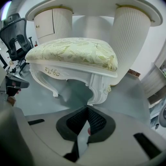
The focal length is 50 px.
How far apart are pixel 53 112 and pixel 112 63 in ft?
1.726

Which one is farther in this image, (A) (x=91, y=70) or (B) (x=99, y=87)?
(B) (x=99, y=87)

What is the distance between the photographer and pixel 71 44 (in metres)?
0.083

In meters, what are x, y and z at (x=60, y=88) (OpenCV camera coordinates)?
(-0.237, 0.056, 0.494)

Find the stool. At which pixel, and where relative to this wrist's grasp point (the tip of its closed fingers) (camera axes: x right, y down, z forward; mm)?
[74, 55], offset (-18, -101, -26)

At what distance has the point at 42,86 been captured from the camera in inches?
20.52

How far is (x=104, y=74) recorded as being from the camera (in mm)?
93

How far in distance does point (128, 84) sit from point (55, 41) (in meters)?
0.791

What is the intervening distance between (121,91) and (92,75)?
0.525 m

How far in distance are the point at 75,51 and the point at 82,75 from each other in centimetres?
6.1

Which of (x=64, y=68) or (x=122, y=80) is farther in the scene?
(x=122, y=80)

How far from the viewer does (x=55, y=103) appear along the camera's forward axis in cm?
41.5

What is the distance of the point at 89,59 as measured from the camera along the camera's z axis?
3.16 inches

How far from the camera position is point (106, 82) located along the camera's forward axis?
0.113 m

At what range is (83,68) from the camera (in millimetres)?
96

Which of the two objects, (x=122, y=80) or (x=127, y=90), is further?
(x=122, y=80)

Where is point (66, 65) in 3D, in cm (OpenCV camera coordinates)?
(-3.6, -3.6, 10.0)

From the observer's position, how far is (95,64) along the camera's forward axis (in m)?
0.085
